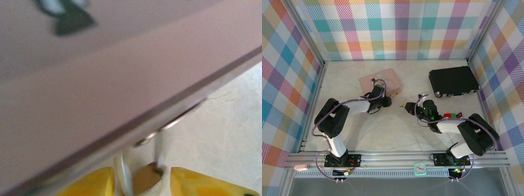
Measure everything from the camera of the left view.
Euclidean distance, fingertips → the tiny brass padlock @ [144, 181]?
About 22mm.
